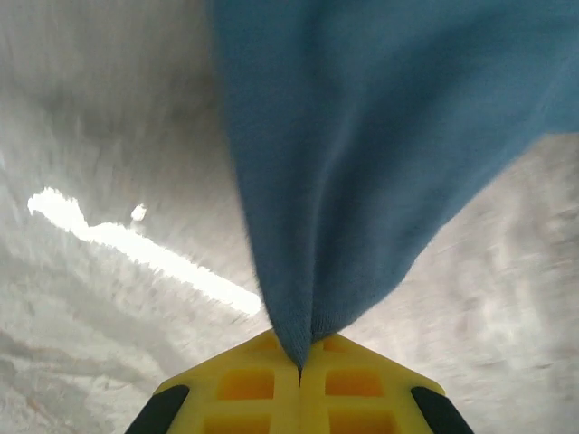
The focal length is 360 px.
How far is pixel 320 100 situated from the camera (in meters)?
0.12

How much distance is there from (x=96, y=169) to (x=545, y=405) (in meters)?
0.43

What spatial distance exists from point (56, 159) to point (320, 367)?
0.09m

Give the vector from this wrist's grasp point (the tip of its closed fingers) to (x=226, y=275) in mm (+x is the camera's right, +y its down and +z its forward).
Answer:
(-28, -12, 48)

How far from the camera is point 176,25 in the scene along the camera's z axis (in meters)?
0.10

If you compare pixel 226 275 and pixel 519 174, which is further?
pixel 519 174

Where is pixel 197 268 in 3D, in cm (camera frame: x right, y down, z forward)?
(-3.7, 1.9, 13.5)

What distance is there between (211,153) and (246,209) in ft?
0.08

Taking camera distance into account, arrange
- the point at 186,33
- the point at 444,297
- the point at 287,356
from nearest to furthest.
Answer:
the point at 287,356
the point at 186,33
the point at 444,297

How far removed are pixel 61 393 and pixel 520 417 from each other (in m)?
0.37

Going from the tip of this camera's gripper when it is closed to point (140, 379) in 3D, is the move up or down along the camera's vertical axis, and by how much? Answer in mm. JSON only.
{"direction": "down", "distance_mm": 33}

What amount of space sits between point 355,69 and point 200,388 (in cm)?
11.0

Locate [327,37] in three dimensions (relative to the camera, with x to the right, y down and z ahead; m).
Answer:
(0.011, -0.059, 0.116)

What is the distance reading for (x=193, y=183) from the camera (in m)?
0.12

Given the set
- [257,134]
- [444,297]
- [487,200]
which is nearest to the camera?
[257,134]

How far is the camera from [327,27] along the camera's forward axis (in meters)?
0.11

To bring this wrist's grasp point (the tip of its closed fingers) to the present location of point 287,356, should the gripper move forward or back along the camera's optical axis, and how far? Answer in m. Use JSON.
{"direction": "back", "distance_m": 0.018}

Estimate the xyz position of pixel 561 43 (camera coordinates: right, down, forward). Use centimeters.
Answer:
(11.0, -7.2, 14.5)

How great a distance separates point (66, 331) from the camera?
126 mm

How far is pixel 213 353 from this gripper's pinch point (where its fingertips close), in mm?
78

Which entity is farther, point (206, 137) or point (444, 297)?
point (444, 297)

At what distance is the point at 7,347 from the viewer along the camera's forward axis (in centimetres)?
12.1

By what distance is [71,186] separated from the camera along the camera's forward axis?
107 millimetres

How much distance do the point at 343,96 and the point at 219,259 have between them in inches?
2.99

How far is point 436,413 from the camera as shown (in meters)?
0.06

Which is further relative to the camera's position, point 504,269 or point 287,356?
point 504,269

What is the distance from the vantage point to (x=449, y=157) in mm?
149
